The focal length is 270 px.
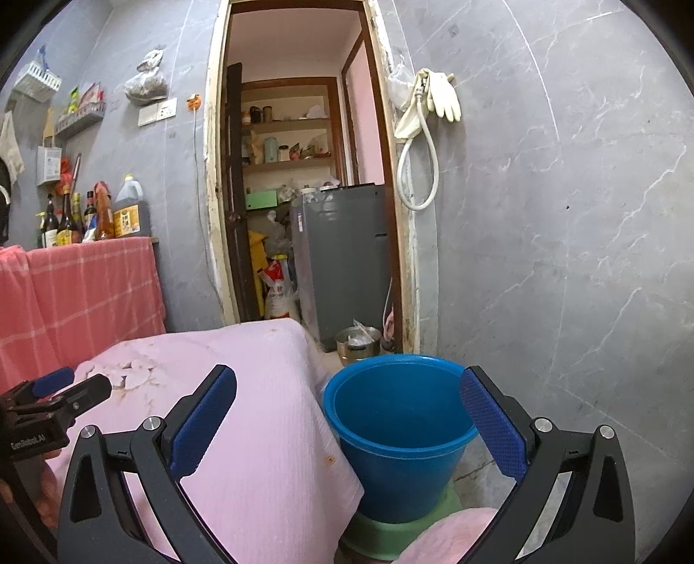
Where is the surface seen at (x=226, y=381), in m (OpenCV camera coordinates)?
(-0.049, 0.038, 0.098)

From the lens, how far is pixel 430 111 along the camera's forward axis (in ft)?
2.735

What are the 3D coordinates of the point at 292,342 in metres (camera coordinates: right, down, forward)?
(-0.084, 0.085, 0.418)

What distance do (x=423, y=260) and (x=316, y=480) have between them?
95.2cm

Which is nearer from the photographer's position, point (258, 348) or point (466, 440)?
point (466, 440)

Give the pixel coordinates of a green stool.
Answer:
[391,534]

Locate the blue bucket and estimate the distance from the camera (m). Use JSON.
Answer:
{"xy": [399, 434], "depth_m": 0.525}

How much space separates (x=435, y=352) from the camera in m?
1.140

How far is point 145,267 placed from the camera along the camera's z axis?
0.664m

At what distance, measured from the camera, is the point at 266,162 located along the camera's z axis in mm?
1948

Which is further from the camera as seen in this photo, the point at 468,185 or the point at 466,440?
the point at 468,185

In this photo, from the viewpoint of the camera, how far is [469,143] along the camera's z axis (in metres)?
0.702

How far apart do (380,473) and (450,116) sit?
3.002ft

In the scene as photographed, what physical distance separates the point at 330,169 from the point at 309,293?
1260 millimetres

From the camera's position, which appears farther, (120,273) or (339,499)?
(120,273)

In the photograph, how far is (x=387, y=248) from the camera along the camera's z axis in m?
1.404

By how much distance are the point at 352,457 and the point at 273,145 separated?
224.7 centimetres

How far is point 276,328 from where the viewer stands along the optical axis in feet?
1.511

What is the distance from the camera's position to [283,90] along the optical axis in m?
1.818
